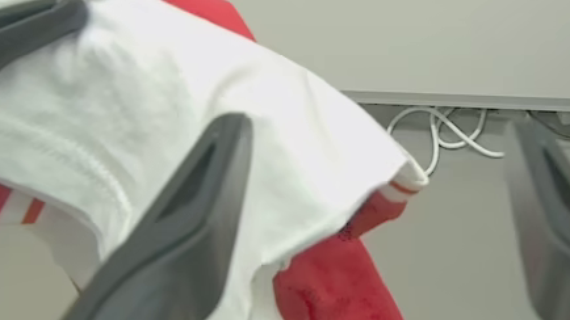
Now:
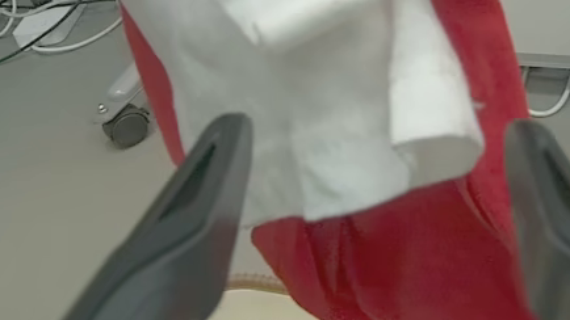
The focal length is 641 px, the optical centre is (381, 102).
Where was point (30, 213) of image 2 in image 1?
out of view
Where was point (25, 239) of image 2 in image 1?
out of view
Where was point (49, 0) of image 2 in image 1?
hidden
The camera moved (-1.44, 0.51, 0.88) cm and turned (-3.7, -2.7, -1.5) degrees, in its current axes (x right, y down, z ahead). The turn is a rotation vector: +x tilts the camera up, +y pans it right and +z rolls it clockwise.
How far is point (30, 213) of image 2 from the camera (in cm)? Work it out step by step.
Match in image 1: out of view, so can't triangulate
Depth ≈ 84.8 cm
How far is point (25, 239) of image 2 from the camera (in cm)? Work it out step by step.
Match in image 1: out of view, so can't triangulate
Depth ≈ 81.3 cm
